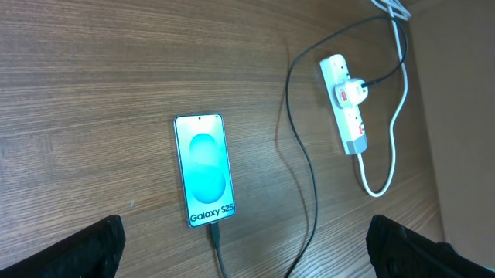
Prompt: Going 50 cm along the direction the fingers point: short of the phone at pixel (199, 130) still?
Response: No.

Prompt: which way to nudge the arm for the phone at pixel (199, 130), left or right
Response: Left.

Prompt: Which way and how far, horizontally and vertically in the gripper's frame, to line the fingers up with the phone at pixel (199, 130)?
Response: Left 6.4 cm; down 6.4 cm.

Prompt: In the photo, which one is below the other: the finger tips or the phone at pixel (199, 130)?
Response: The finger tips.

